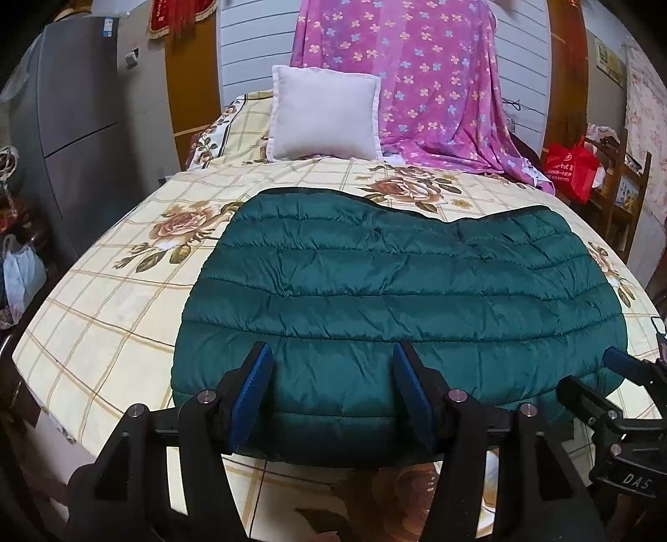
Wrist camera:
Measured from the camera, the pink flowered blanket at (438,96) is 82 cm away.
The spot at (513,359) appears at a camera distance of 13 cm.
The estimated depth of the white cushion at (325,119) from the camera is 76 cm.
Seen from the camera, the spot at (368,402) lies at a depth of 12 cm.
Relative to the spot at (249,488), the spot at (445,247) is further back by 7 cm.
